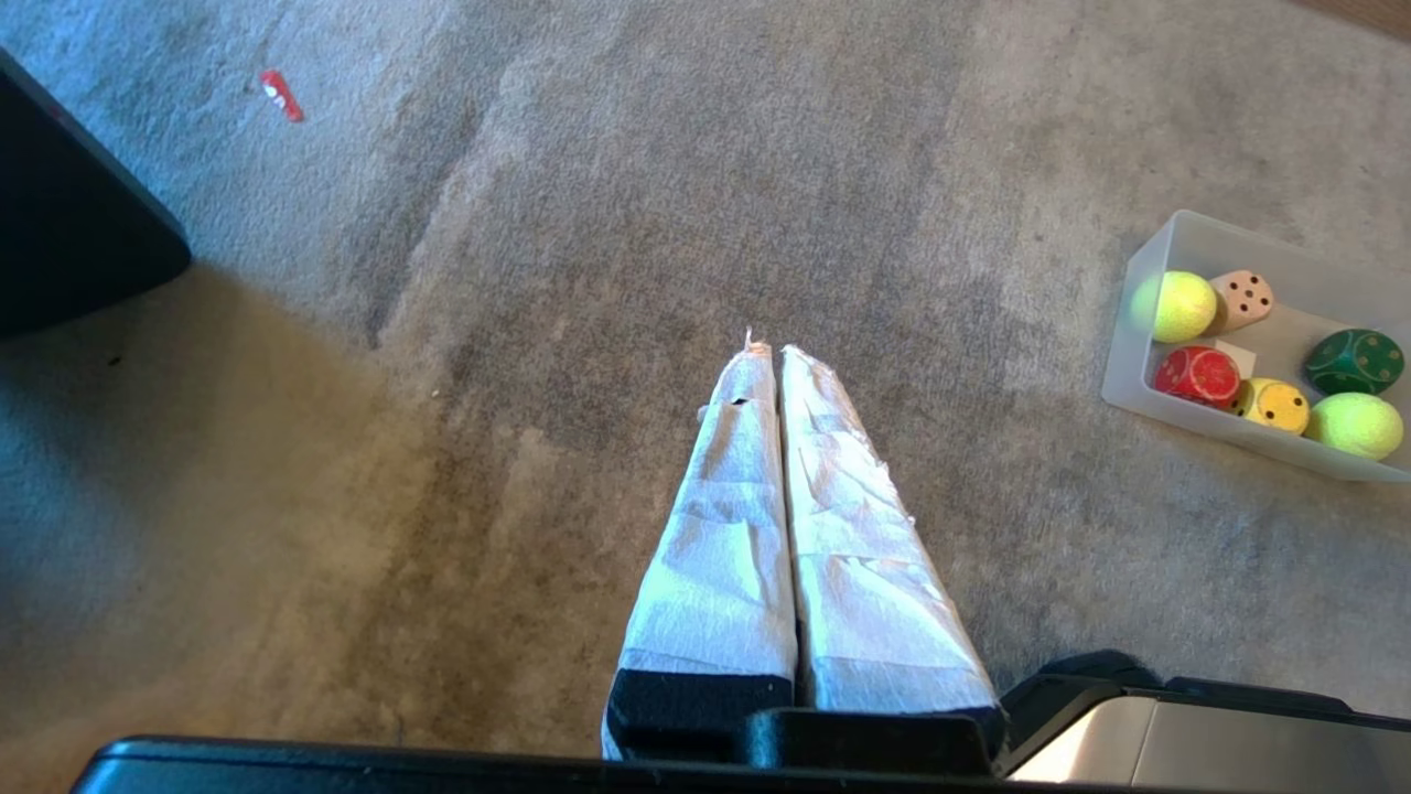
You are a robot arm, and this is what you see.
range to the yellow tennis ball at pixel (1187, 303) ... 0.635 m
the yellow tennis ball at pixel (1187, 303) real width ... 0.053 m
